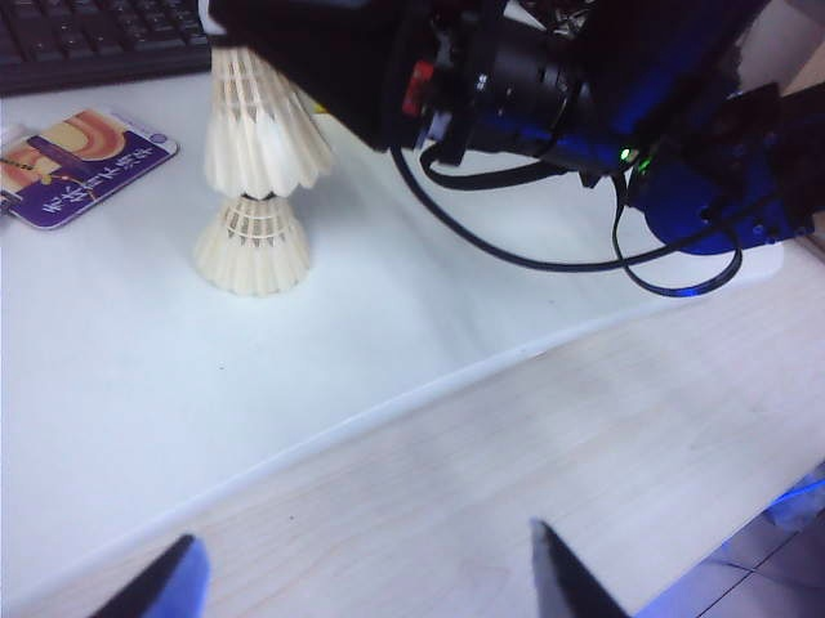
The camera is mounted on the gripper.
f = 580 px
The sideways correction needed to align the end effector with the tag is 8.4 inches left.
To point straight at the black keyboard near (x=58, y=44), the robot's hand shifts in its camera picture up.
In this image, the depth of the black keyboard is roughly 15.9 inches.
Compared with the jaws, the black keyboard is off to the left.
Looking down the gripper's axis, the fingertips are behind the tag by 11.5 inches.
